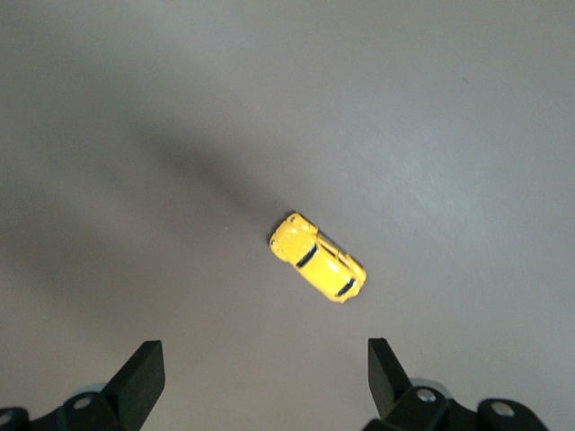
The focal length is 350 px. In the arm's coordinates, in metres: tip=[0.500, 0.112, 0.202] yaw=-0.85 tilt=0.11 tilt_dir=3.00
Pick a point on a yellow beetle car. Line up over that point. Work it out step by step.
Yellow beetle car: at (298, 242)
Where the gripper would land: (290, 249)
Offset right in the image ≈ 0.007 m
Offset up in the image ≈ 0.005 m
Image right, in the arm's axes = (cos(yaw), sin(yaw)) = (cos(-0.85), sin(-0.85)) = (0.660, -0.751)
Image up, in the arm's axes = (-sin(yaw), cos(yaw)) = (0.751, 0.660)
Move = offset right × image right + offset up × image up = 0.007 × (0.660, -0.751) + 0.005 × (0.751, 0.660) = (0.008, -0.002) m
Goal = tip + move = (0.500, 0.112) + (0.008, -0.002) = (0.508, 0.110) m
Distance to move = √(0.008² + (-0.002)²) = 0.008 m
Lined up before the move (within 0.02 m)? 0.008 < 0.02, so yes
